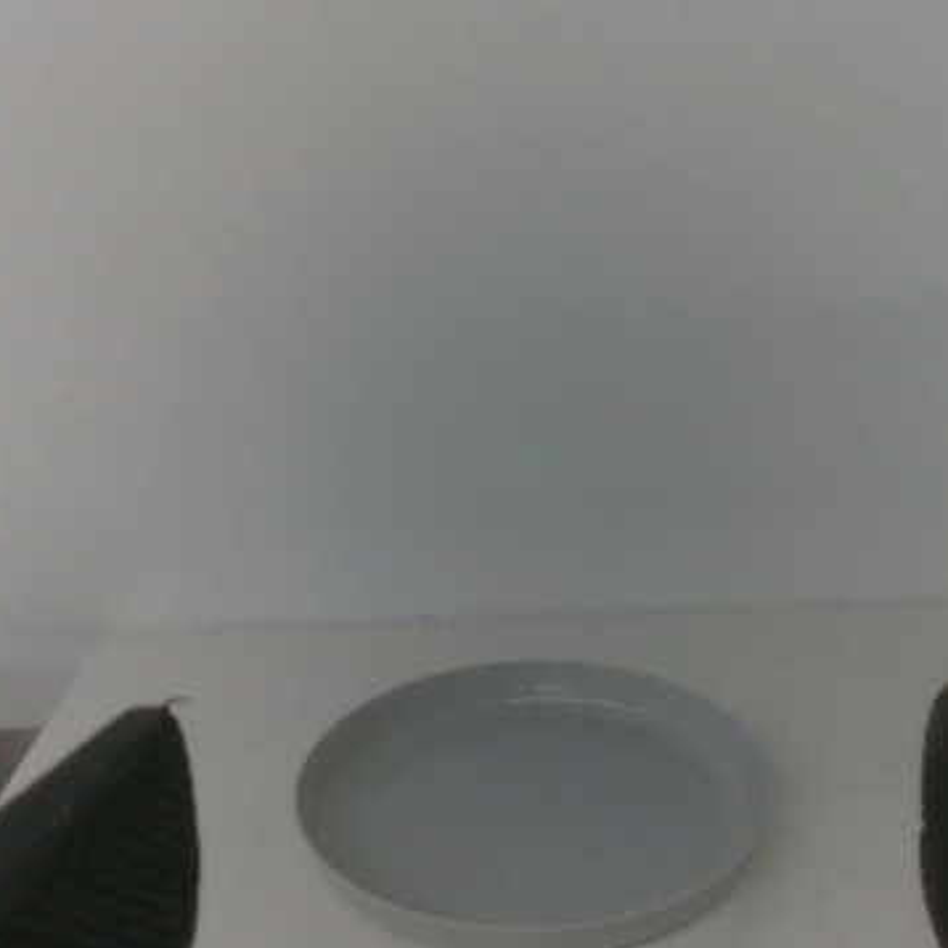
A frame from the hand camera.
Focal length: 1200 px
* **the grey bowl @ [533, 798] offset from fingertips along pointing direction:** 29.9 centimeters
